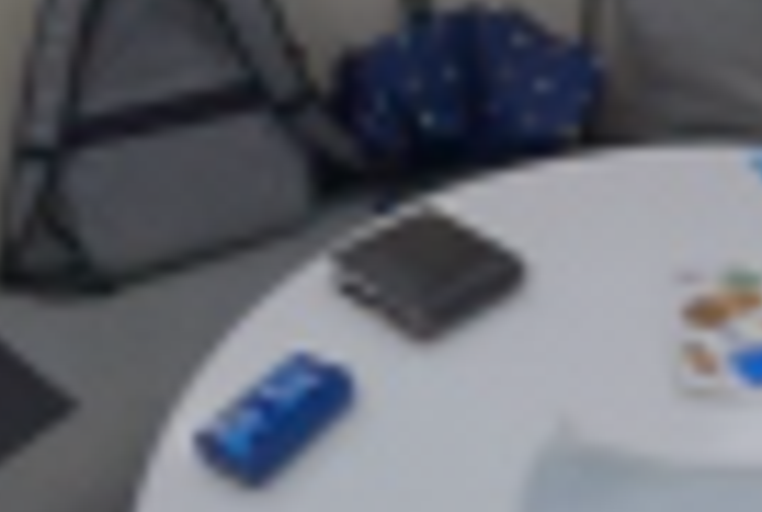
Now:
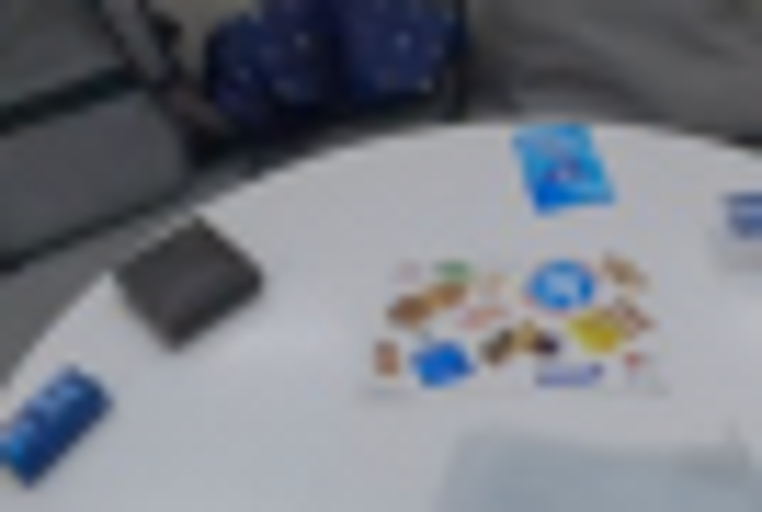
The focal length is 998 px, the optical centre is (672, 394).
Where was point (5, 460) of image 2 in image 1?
[219, 455]
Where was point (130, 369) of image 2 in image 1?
[377, 359]
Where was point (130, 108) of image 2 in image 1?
[252, 127]
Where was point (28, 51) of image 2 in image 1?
[137, 56]
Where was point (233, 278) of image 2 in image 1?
[488, 268]
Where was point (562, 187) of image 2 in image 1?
out of view
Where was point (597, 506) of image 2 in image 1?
out of view
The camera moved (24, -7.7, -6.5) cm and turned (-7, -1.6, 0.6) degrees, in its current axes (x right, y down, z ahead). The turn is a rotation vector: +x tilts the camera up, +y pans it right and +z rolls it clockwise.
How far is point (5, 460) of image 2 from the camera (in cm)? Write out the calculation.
In image 1: (219, 455)
Lens distortion: too large to triangulate
Depth ≈ 58.9 cm
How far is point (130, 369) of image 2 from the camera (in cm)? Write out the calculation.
In image 1: (377, 359)
Lens distortion: too large to triangulate
Depth ≈ 68.6 cm
